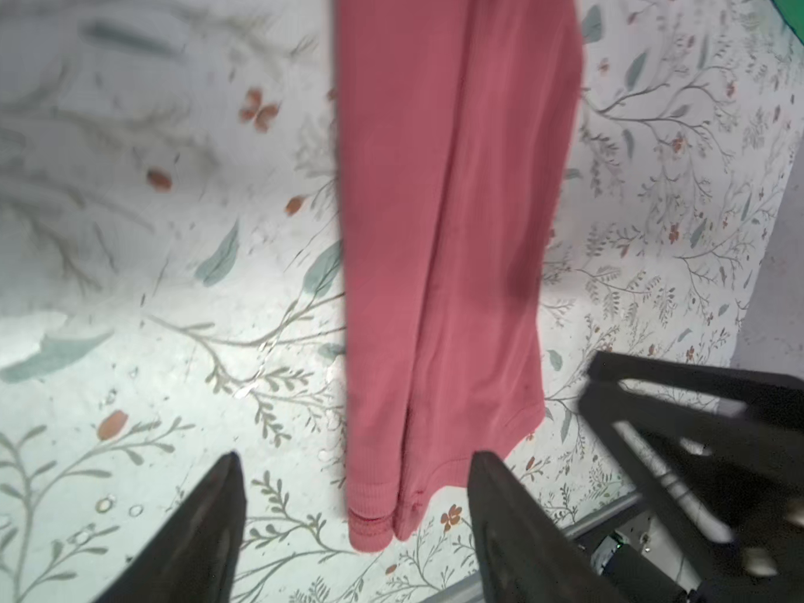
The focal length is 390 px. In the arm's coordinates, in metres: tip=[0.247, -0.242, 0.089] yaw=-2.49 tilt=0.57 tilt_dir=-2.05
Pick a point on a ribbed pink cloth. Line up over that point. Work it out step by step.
Ribbed pink cloth: at (459, 51)
Going straight down, the gripper lands at: (263, 342)
Error right in the picture ≈ 0.088 m
Error up in the picture ≈ 0.110 m
Picture right, in the arm's axes = (cos(yaw), sin(yaw)) = (cos(-2.49), sin(-2.49)) = (-0.795, -0.606)
Picture up, in the arm's axes = (-sin(yaw), cos(yaw)) = (0.606, -0.795)
Move = error right × picture right + error up × picture up = 0.088 × (-0.795, -0.606) + 0.110 × (0.606, -0.795) = (-0.003, -0.141) m
New position = tip + move = (0.247, -0.242) + (-0.003, -0.141) = (0.244, -0.383) m
Length of the move = √((-0.003)² + (-0.141)²) = 0.141 m
Lined up before moving (within 0.02 m)? 0.141 ≥ 0.02, so no
